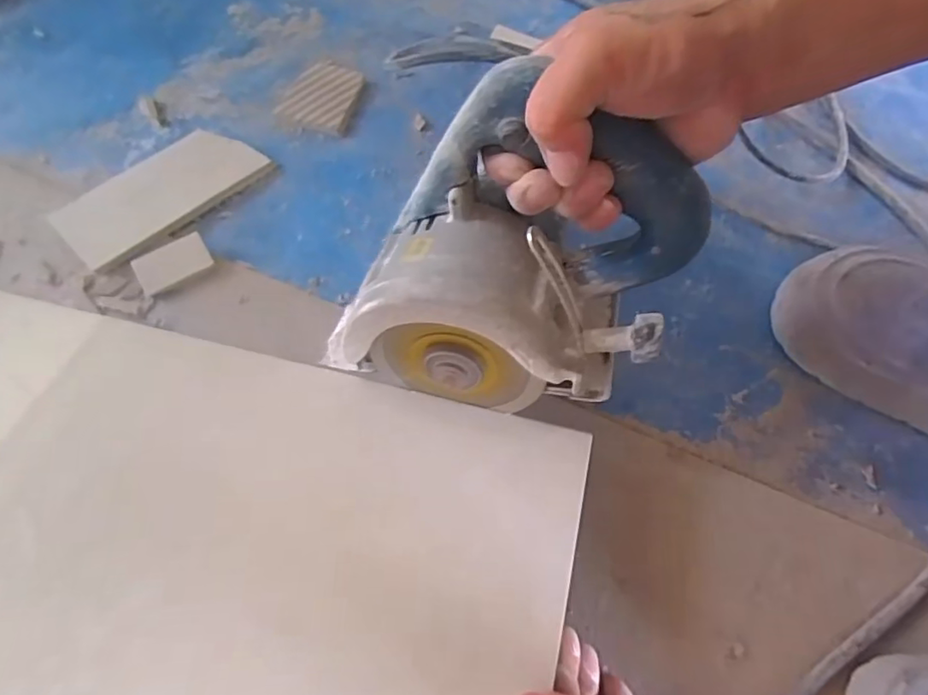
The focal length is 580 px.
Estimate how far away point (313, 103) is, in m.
0.52
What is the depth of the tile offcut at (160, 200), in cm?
47.4
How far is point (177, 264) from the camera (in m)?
0.43
